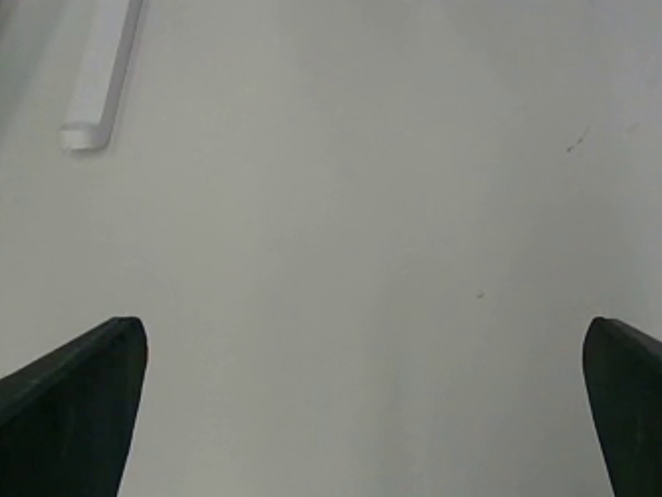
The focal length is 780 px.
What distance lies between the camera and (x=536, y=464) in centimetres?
44.6

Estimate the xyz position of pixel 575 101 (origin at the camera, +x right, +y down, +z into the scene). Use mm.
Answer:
(173, -103, 536)

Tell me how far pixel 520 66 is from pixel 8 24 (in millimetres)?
441

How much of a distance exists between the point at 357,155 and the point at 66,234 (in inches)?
8.72

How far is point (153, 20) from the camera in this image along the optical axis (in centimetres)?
64.9

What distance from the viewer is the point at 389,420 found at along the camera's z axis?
47.4 cm

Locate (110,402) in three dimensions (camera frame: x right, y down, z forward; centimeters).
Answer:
(-3.7, 2.6, 13.4)

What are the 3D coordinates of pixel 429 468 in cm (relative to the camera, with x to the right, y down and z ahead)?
(5.8, 13.0, 45.8)

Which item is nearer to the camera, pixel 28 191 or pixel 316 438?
pixel 316 438

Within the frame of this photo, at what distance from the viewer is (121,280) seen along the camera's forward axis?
0.553 meters

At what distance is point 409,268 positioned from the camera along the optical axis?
0.512m

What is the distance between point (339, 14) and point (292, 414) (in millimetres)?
315

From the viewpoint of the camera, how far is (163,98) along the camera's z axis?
61.2 centimetres

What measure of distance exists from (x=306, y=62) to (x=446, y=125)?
0.126 metres

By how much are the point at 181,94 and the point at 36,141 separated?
12.1 cm

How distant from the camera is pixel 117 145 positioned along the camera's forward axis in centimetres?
60.3

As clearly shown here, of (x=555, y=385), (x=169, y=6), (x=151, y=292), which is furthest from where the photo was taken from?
(x=169, y=6)

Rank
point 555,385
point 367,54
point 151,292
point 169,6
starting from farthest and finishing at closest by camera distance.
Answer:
point 169,6 > point 367,54 > point 151,292 > point 555,385

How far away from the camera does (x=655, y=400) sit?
11.1 cm

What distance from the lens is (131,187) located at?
584 millimetres

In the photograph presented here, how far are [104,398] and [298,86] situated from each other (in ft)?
1.586

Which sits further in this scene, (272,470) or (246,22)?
(246,22)

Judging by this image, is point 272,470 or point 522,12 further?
point 522,12
